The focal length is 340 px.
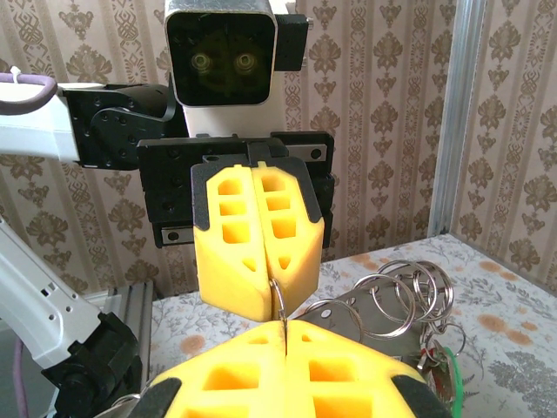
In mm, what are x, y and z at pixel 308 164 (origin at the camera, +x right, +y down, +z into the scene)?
(15, -25, 192)

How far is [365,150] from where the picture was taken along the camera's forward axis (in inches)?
30.36

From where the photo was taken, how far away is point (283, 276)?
116 millimetres

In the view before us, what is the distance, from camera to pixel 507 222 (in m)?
0.730

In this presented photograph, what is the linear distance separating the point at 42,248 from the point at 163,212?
0.613 metres

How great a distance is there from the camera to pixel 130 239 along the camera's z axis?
683 mm

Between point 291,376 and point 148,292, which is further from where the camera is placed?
point 148,292

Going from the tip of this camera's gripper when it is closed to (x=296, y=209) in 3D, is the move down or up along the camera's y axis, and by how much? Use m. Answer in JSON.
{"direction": "up", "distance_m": 0.035}

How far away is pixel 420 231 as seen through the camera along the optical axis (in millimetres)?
916

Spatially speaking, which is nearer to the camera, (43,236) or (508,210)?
(43,236)

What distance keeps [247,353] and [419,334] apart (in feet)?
1.217

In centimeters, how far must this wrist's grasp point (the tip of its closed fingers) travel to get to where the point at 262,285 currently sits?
2.2

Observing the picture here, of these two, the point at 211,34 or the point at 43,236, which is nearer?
the point at 211,34

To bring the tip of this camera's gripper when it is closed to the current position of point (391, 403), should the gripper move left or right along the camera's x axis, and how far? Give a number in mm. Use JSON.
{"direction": "right", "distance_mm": 17}

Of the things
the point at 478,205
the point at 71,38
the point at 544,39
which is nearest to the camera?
the point at 71,38

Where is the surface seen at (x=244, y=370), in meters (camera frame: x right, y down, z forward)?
(-0.008, 0.034, 0.072)

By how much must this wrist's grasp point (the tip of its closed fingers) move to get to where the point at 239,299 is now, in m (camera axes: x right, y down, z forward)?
(-0.015, -0.004, 0.025)

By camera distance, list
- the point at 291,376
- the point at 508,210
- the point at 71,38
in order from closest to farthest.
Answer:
the point at 291,376 → the point at 71,38 → the point at 508,210

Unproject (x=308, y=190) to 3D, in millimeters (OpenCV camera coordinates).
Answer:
(12, -8, 147)

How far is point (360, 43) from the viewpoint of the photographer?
0.678m

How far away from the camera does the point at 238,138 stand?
18.3cm

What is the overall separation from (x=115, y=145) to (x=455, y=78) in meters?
0.762

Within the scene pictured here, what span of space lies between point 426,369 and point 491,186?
1.787 feet

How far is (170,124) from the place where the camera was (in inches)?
9.09

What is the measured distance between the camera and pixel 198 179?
0.476 feet

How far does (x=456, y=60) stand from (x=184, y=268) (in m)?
0.752

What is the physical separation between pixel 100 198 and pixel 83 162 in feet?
1.423
